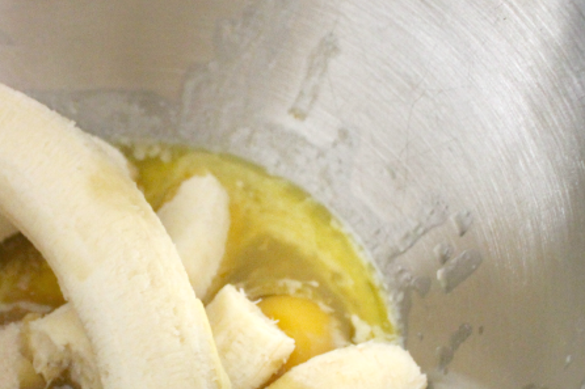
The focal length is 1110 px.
Query: Distance from the surface at (x=150, y=54) to the egg yolk @ (x=302, y=325)? A rough figure will do.
Result: 104 mm.
Query: What is the true 3D distance from the surface at (x=584, y=164) to the surface at (x=520, y=68)? A rough figure will do.
Result: 35 mm.
Query: Quick one: depth of the egg yolk @ (x=302, y=325)? A rough figure will do.
Result: 345 mm.
Query: distance camera the surface at (x=584, y=164)
A rough figure will do.
Result: 303 mm.
Query: I want to know how far the surface at (x=383, y=76) is from the camera. A rough figure will do.
Result: 351 mm.
Query: Are the camera and the surface at (x=150, y=54) less than 200 mm apart? (yes/no)
Result: No.
Query: Tell me the distance between the camera and the surface at (x=520, y=68). A rough figure will do.
Result: 319 mm.
